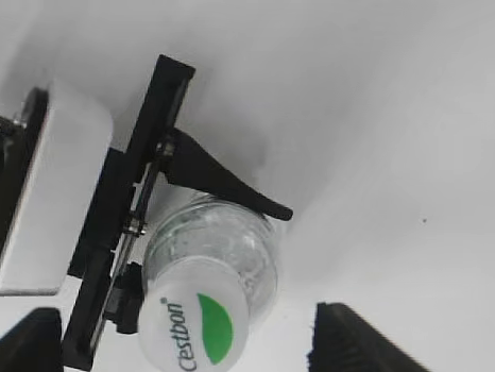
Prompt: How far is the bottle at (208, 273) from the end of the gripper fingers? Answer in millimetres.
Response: approx. 36 millimetres

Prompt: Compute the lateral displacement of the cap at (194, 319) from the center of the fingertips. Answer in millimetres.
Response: right by 2 millimetres

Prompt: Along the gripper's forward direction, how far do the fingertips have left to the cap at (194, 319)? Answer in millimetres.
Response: approx. 25 millimetres

